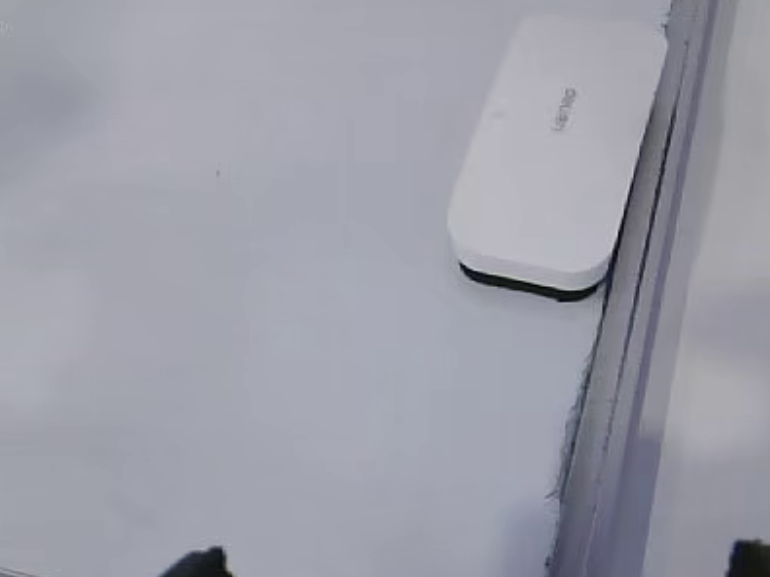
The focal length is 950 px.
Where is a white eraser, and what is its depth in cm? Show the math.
Position in the image: (540, 197)
Edges: (475, 129), (634, 171)
Size in pixels = √((634 - 475)² + (171 - 129)²) = 164 px
Physical size ≈ 6.2 cm
Distance = focal length × physical size / size in pixels = 950 × 6.2 / 164 = 35.9 cm
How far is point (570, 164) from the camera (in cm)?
35.4
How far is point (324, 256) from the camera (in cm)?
37.0
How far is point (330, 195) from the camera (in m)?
0.386
